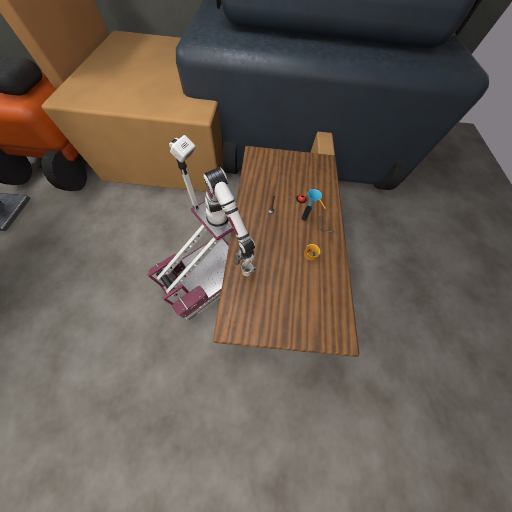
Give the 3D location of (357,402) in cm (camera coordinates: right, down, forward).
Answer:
(92.2, 133.1, 181.6)

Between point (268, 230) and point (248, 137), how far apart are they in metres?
1.523

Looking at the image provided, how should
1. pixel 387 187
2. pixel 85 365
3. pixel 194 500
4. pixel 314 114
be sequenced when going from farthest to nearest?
pixel 387 187 > pixel 314 114 > pixel 85 365 > pixel 194 500

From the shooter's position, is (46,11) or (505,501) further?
(46,11)

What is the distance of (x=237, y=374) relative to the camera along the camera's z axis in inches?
73.28

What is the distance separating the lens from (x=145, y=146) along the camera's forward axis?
2203 millimetres

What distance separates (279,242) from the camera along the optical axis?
1.514 m

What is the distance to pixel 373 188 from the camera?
2.978m

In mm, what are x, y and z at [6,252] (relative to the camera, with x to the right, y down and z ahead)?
(-2815, -39, 2255)

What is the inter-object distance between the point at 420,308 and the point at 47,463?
3.651 meters

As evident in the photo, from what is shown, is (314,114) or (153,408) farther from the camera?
(314,114)

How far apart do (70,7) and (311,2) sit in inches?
101.45

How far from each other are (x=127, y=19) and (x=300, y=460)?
5397 millimetres

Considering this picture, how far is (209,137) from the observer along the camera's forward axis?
6.702 feet

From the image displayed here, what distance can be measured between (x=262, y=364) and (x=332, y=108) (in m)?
2.665

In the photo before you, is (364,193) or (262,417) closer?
(262,417)

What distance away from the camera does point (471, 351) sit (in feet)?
6.747

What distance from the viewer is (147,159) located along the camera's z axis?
235.7 cm

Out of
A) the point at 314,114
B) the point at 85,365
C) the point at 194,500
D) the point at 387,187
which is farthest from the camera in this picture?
the point at 387,187

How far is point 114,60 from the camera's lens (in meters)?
2.341

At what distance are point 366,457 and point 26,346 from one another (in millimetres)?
3178

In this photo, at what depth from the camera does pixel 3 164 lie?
2.424 m

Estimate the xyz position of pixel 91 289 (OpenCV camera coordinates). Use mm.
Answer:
(-1751, 357, 2127)
